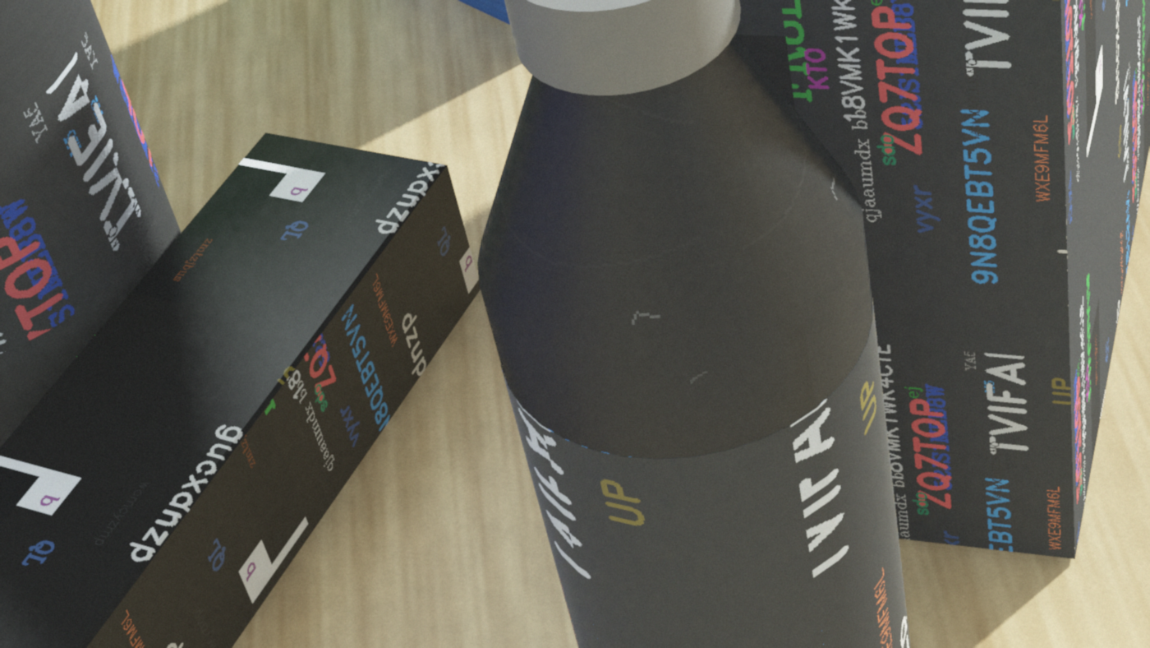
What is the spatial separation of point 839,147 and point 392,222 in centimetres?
12.9

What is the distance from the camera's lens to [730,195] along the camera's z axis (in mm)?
283

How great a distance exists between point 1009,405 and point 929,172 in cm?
5.3

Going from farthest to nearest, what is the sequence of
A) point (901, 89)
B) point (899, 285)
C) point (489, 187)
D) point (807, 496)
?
1. point (489, 187)
2. point (899, 285)
3. point (901, 89)
4. point (807, 496)

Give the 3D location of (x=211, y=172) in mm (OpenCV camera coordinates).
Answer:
(-90, -38, 534)

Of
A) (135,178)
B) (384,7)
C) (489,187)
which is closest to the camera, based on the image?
(135,178)

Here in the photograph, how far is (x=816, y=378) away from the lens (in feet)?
0.982

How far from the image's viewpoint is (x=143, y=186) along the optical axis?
0.453 m

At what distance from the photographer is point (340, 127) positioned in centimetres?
53.8

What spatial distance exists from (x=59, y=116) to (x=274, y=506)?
0.285ft

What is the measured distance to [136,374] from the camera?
1.399 feet

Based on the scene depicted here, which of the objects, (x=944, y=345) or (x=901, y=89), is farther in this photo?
(x=944, y=345)

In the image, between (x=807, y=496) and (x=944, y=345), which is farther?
(x=944, y=345)

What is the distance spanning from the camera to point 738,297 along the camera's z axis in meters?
0.287

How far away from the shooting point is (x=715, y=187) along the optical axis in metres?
0.282

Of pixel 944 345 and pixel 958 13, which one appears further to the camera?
pixel 944 345

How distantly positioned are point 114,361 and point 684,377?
17.7 centimetres

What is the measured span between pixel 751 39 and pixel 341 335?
131 millimetres

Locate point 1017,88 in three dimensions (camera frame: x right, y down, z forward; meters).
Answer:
(0.067, -0.036, 0.328)

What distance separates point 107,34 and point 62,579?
0.237 metres

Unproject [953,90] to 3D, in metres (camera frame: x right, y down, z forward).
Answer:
(0.058, -0.036, 0.332)

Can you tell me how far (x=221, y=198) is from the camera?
46.3cm

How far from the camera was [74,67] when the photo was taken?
0.423 meters
